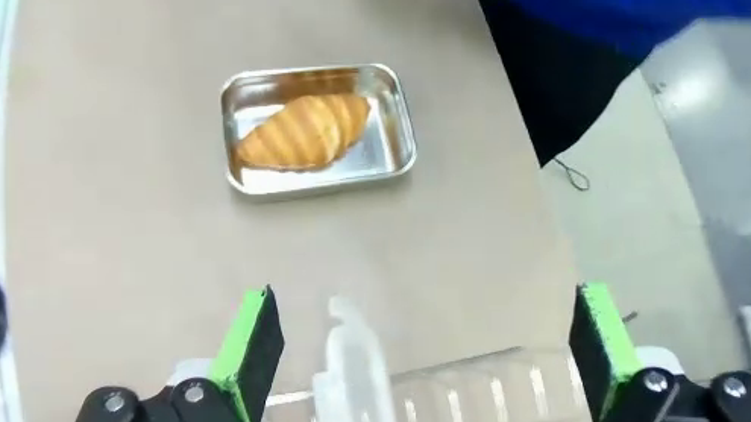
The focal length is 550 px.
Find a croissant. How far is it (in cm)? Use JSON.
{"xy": [313, 131], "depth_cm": 53.6}
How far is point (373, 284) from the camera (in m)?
0.525
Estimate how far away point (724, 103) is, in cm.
196.2
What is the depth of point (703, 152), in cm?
182.1
